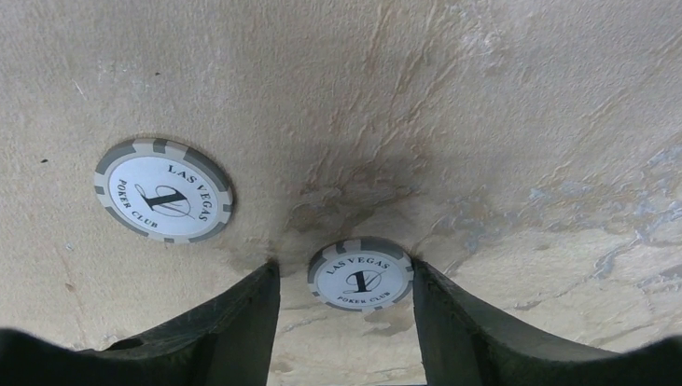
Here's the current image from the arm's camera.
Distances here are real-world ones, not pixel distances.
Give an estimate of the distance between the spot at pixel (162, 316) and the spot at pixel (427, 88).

Just about 14.2 cm.

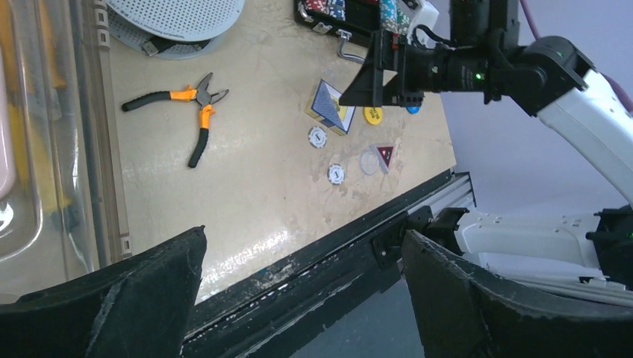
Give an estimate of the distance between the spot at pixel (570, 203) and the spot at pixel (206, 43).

Just about 79.0 cm.

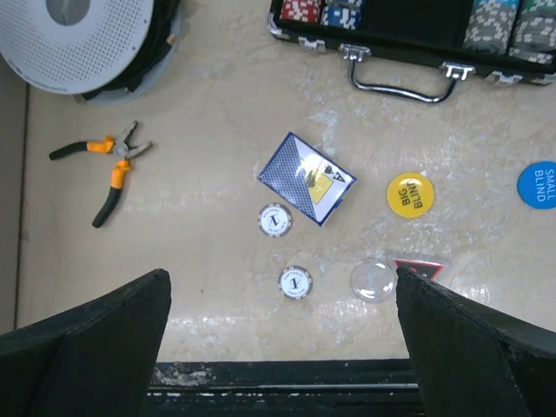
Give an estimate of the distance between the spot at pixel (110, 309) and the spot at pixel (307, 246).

Just about 35.5 cm.

